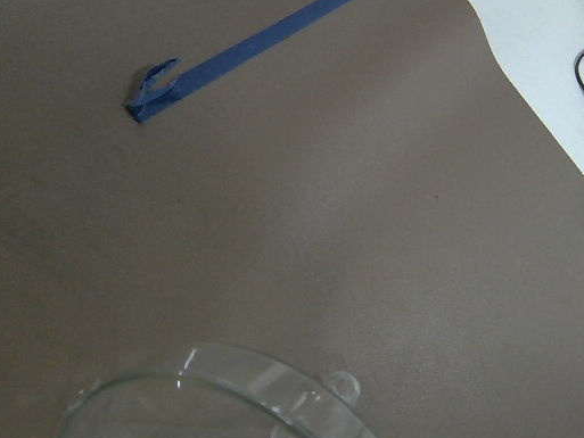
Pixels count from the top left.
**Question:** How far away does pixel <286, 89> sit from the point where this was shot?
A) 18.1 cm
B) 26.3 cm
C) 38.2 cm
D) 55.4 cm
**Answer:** B

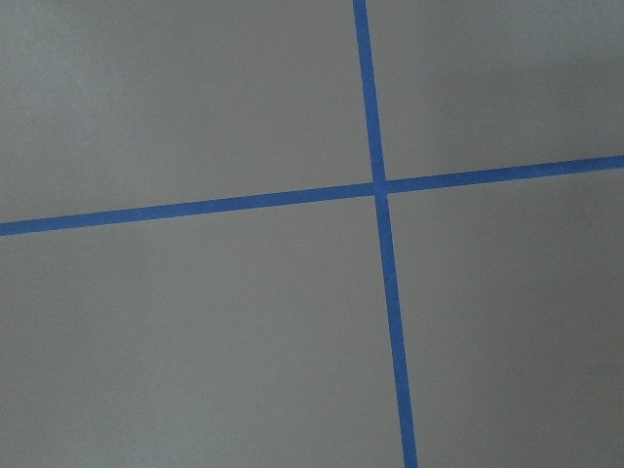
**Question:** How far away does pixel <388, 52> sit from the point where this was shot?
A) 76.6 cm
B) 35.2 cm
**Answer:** B

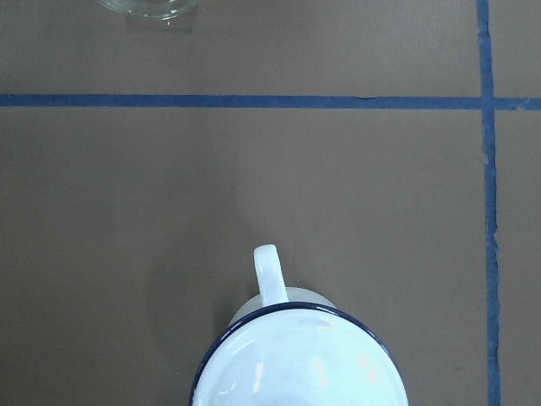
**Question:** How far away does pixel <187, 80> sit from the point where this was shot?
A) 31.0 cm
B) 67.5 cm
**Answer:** A

